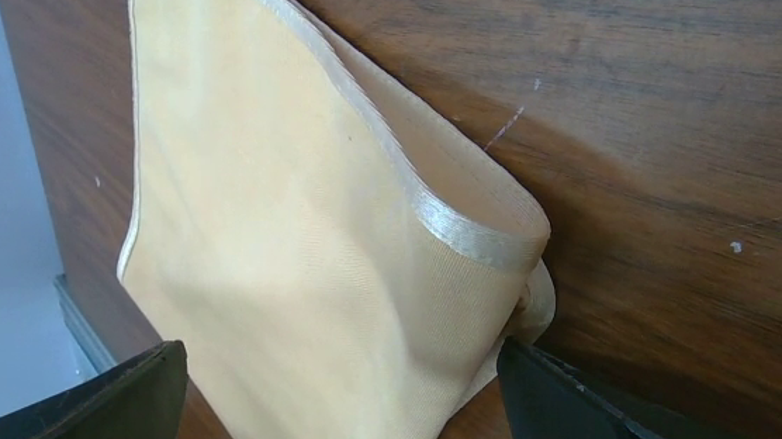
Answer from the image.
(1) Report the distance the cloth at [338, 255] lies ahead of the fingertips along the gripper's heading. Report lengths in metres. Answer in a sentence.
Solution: The axial distance from the jaws to the cloth at [338, 255] is 0.052 m.
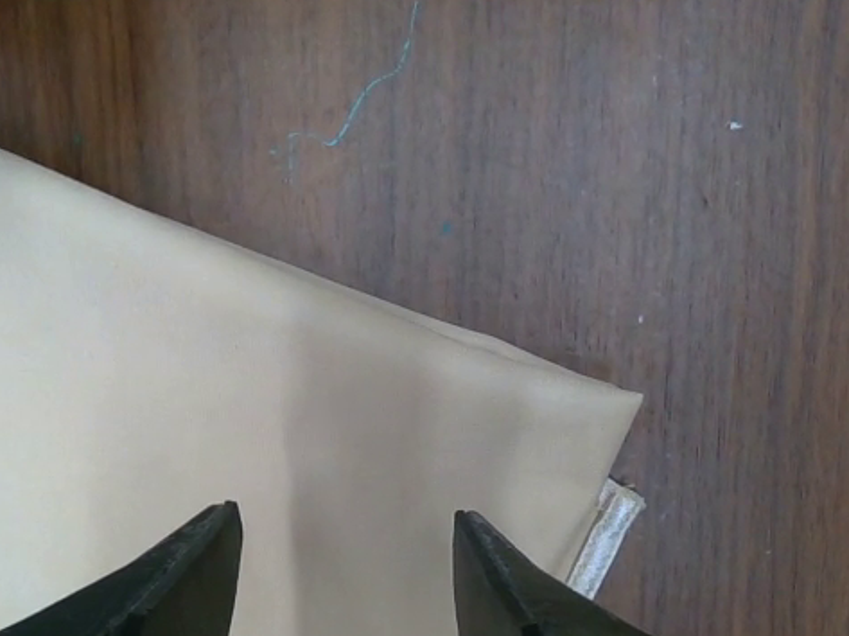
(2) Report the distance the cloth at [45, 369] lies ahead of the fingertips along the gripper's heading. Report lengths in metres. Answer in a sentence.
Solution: The axial distance from the jaws to the cloth at [45, 369] is 0.057 m.
